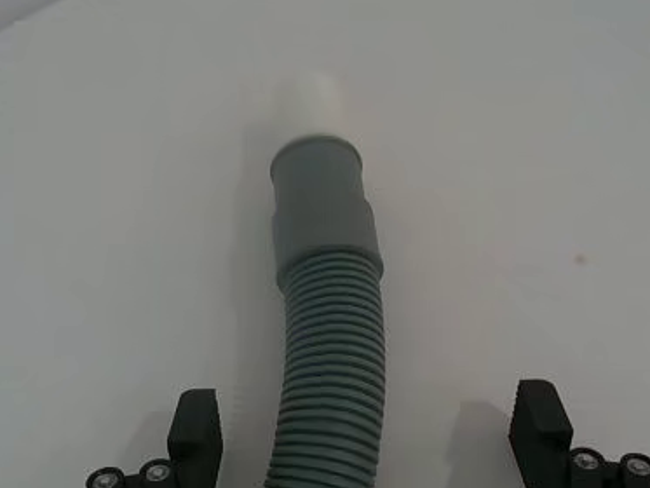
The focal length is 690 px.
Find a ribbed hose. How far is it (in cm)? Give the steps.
Location: (319, 480)
Opposite edges: (283, 395), (382, 406)
Size in pixels = sqrt((382 - 283)^2 + (406 - 395)^2) = 100 px
Real size ≈ 2.3 cm
Distance from the camera = focal length * real size / size in pixels = 690 * 2.3 / 100 = 15.9 cm
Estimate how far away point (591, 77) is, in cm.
24.5
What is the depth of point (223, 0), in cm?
28.1
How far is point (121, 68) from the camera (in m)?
0.27
